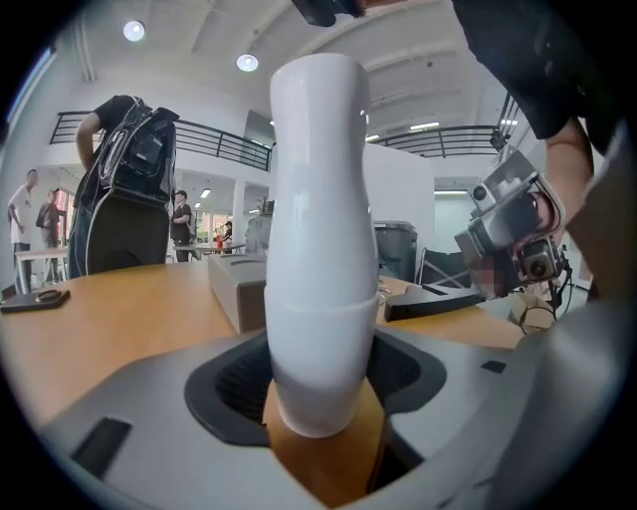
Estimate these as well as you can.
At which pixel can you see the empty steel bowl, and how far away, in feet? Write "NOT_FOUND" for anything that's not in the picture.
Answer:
NOT_FOUND
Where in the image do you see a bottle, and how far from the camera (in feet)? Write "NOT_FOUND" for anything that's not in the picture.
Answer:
column 321, row 248, 0.2 ft
